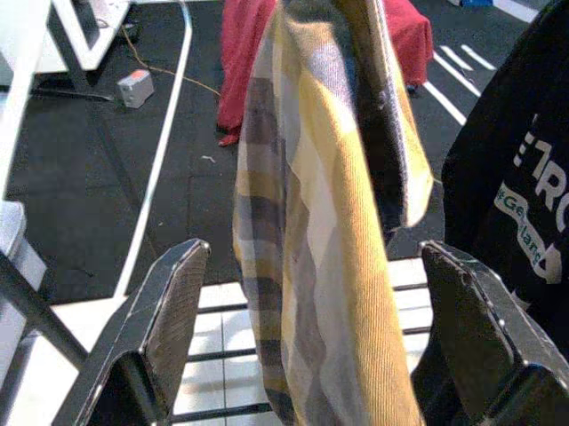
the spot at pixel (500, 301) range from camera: 78 millimetres
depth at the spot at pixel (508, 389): 69 millimetres
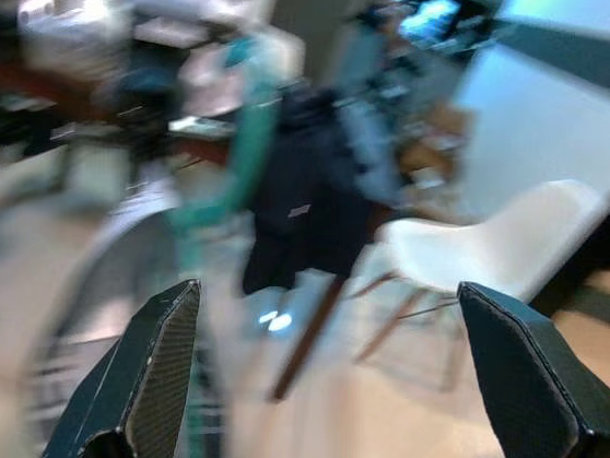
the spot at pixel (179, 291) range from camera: 99 millimetres
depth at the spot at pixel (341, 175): 907 millimetres
